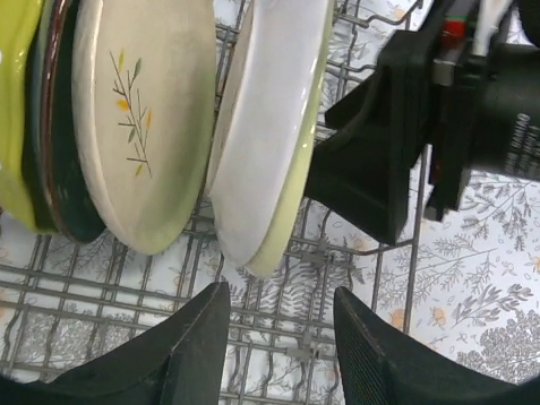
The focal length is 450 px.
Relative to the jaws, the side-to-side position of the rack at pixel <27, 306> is 19 cm to the left.
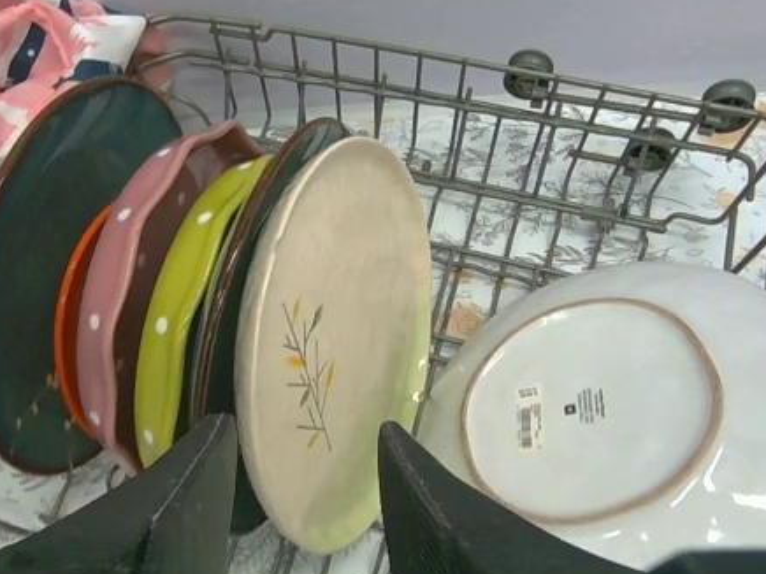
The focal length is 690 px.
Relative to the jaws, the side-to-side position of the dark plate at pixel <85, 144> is 10 cm to the left.
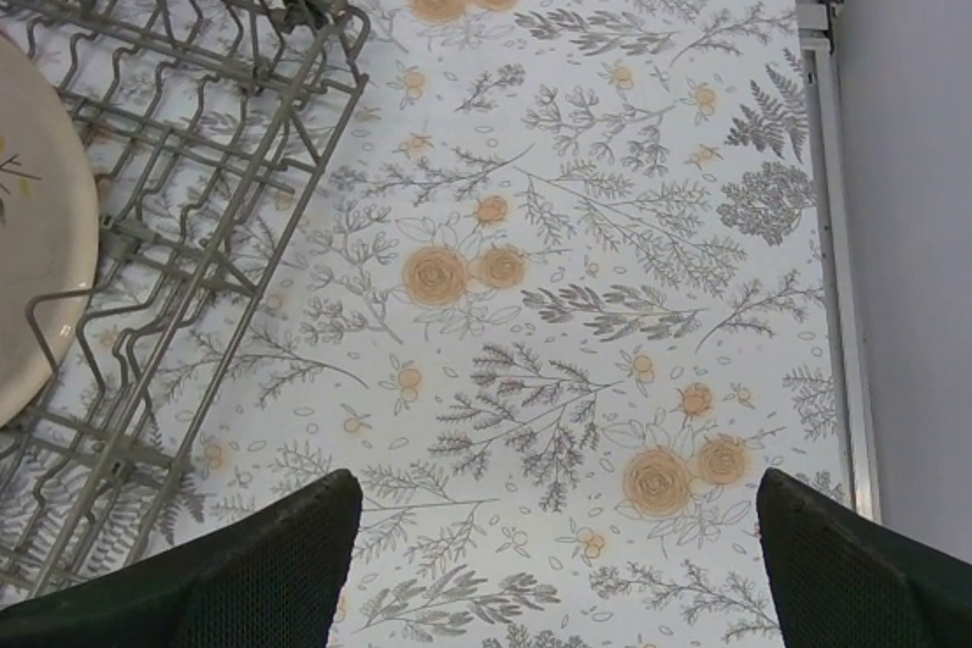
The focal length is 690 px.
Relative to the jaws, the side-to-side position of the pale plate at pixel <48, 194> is 27 cm to the left.
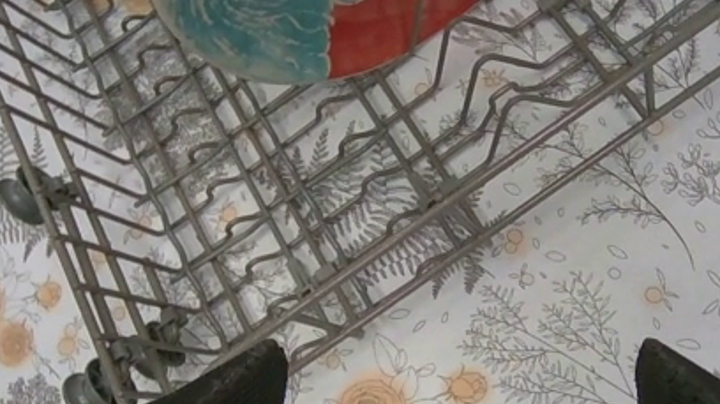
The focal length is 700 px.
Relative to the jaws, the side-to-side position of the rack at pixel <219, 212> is 15 cm to the left.
